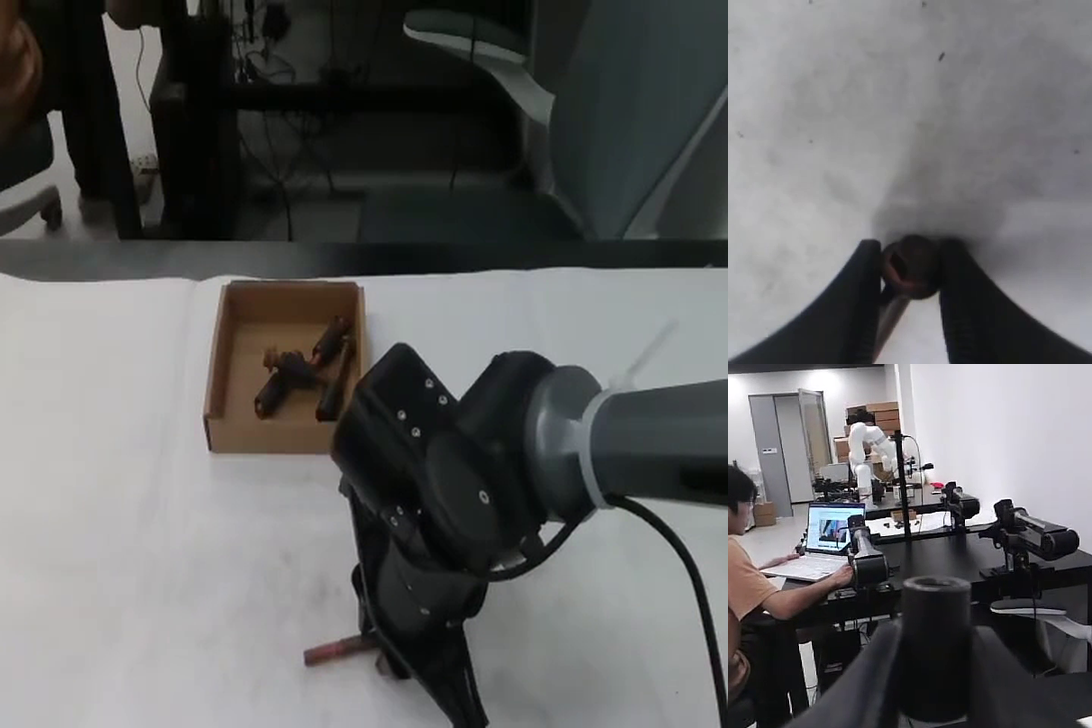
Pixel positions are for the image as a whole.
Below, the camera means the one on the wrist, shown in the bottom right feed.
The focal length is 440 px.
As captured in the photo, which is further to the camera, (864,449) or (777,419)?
(777,419)

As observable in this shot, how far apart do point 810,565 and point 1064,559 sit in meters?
1.008

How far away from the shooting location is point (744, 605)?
53.56 inches

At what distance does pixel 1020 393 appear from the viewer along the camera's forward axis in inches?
78.98

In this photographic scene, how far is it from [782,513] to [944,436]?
4.108m

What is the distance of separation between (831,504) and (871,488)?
1.264 meters

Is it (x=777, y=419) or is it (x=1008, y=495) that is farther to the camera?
(x=777, y=419)

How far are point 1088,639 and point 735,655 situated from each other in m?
1.173

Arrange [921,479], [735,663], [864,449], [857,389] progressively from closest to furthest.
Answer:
[735,663] → [864,449] → [921,479] → [857,389]

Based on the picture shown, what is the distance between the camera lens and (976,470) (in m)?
2.780

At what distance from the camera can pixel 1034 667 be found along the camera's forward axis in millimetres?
2214

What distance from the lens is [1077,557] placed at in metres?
1.649

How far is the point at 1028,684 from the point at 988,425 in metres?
2.516

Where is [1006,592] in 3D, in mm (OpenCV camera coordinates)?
(330, 159, 1515)

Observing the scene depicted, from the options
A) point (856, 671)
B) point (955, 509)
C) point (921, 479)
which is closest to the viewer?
point (856, 671)

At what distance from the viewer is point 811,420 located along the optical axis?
656.9cm

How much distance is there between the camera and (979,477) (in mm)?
2768

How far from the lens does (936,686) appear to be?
0.110m

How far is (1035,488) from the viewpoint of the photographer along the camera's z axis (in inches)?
79.07

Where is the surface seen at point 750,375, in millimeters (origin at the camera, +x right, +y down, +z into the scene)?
(-2297, -2463, 6543)

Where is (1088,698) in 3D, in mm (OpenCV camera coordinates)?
(321, 272, 794)

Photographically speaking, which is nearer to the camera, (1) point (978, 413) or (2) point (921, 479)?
(1) point (978, 413)

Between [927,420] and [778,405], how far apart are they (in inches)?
141.07
